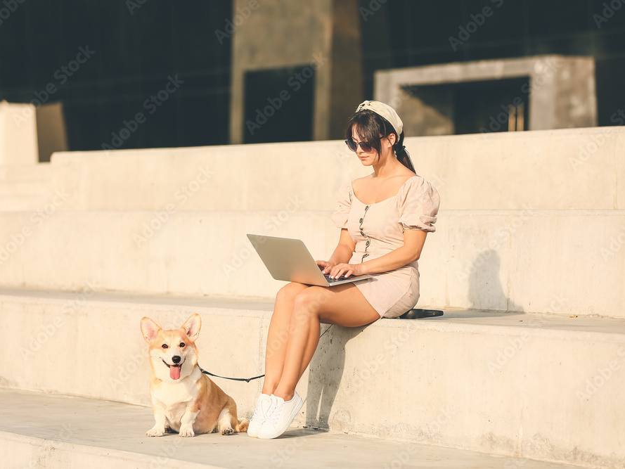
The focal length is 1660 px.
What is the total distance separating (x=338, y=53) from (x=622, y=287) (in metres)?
21.0

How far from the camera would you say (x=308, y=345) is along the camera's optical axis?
31.3ft

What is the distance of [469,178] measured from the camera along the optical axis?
14.7m

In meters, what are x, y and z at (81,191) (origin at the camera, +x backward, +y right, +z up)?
(-18.93, -2.63, 0.49)

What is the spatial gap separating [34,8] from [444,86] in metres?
14.0

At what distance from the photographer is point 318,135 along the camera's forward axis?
106 ft

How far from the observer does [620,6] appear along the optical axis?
26940 mm

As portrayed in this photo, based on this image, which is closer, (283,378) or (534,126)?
(283,378)

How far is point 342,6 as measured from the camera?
3129 cm

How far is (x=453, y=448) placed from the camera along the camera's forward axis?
938 cm

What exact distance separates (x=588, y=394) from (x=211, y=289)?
21.4ft

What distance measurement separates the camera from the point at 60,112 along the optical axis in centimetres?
4053

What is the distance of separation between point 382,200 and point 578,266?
184 centimetres

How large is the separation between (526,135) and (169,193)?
16.4 feet

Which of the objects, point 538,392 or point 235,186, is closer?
point 538,392

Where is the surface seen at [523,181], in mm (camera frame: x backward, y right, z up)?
(-14133, 1800, 450)

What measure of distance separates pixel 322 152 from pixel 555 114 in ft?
35.8

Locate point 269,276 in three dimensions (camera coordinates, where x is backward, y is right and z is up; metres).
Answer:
(-14.14, -0.37, -0.36)

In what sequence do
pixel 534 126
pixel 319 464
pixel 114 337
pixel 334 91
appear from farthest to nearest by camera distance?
pixel 334 91, pixel 534 126, pixel 114 337, pixel 319 464

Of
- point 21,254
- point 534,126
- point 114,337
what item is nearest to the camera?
point 114,337

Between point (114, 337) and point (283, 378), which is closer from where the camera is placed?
point (283, 378)

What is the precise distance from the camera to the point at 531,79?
28420 mm

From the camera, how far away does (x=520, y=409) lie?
9.02 metres
